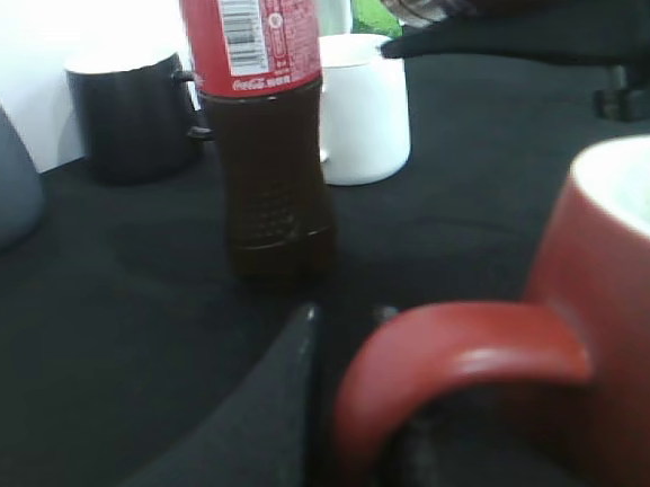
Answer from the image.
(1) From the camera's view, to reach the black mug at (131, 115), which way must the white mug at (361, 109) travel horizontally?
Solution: left
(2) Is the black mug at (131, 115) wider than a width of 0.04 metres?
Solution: yes
